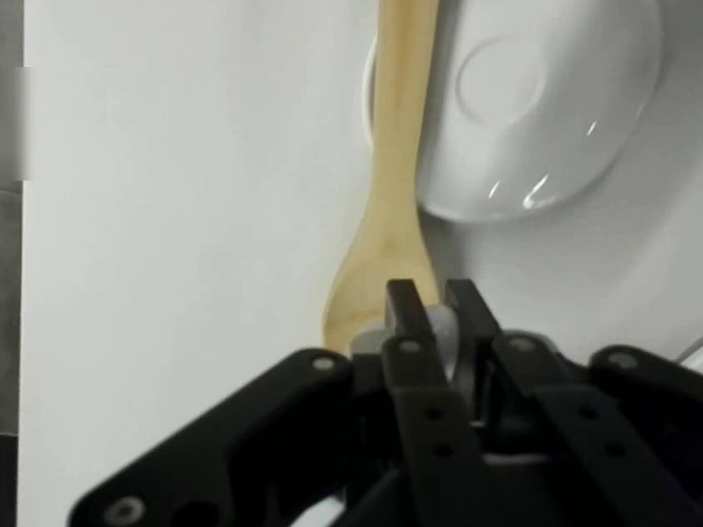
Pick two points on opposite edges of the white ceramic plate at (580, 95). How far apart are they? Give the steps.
Real size ≈ 9.1 cm
Opposite edges: (441, 68), (651, 95)
Size in the image = √((651 − 441)² + (95 − 68)²) = 212 px
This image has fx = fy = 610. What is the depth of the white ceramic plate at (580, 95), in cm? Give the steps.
Distance = focal length × real size ÷ size in the image = 610 × 9.1 ÷ 212 = 26.2 cm
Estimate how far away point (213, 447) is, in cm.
9.6
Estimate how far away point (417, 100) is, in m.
0.243
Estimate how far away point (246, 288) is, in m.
0.324
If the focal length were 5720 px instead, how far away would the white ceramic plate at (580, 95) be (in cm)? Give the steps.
Distance = focal length × real size ÷ size in the image = 5720 × 9.1 ÷ 212 = 245.5 cm
